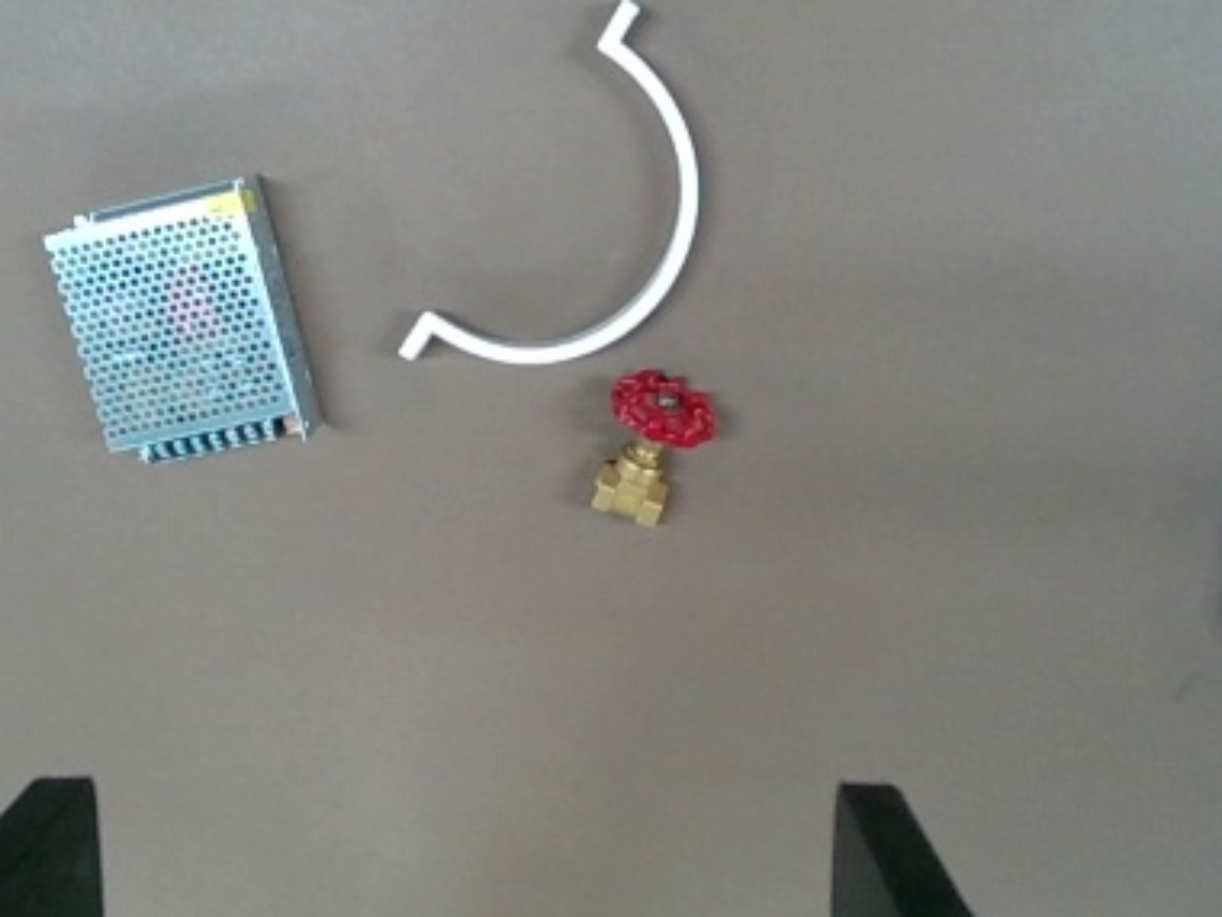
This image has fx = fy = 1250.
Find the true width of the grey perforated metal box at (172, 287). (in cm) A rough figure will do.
10 centimeters
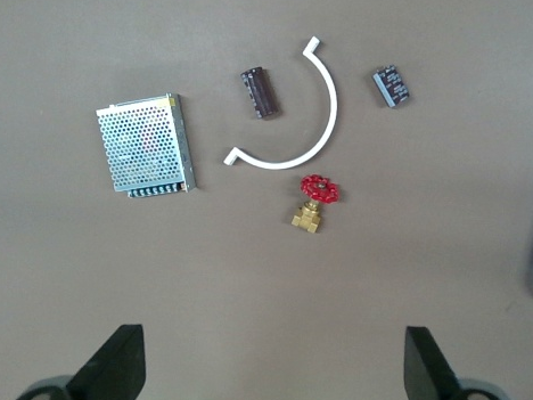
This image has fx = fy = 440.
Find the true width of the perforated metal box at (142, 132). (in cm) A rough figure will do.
10 centimeters
